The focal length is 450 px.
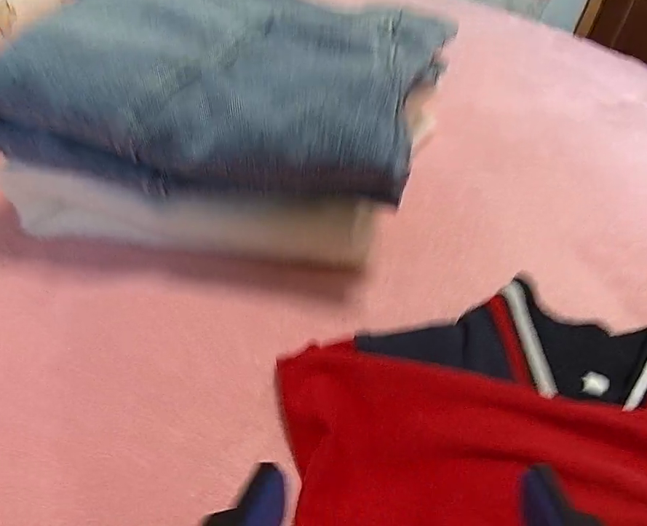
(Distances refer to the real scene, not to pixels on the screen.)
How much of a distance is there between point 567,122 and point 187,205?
1.540ft

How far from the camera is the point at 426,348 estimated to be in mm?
193

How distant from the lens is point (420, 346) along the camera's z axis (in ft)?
0.636

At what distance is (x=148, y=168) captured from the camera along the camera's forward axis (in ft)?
0.676

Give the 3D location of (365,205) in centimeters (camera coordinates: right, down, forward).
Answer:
(2.0, -2.8, 21.4)

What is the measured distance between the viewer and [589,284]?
26.4cm

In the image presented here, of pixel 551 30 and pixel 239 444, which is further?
pixel 551 30

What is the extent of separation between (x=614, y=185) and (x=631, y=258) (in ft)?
0.413

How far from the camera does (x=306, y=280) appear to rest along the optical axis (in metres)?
0.238

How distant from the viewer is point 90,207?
0.234 m

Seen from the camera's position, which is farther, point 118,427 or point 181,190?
point 181,190

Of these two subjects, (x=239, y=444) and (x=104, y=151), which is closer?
(x=239, y=444)

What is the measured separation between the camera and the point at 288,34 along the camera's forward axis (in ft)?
0.861

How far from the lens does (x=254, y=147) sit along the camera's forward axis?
0.187m

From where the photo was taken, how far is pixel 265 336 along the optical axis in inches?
8.24

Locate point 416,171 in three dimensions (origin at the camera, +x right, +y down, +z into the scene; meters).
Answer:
(0.069, -0.072, 0.337)

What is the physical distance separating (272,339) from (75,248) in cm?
14.5

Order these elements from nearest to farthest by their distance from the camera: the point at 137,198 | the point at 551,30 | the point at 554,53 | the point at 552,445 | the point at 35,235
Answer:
the point at 552,445 → the point at 137,198 → the point at 35,235 → the point at 554,53 → the point at 551,30

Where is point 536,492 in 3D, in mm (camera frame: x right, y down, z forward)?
(49, 53, 86)

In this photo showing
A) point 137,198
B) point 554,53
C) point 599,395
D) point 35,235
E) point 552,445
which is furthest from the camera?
point 554,53

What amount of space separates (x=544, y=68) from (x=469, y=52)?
15.8 centimetres

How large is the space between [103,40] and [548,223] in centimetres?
32.5

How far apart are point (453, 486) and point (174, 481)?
11.0cm
